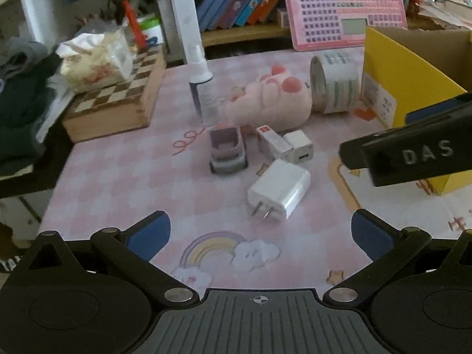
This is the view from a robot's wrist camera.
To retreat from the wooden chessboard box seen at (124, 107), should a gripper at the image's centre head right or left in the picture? right
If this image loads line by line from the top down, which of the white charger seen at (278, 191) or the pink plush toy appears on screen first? the pink plush toy
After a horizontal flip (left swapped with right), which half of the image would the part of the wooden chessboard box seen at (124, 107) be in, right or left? right
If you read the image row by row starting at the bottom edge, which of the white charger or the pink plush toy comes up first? the white charger
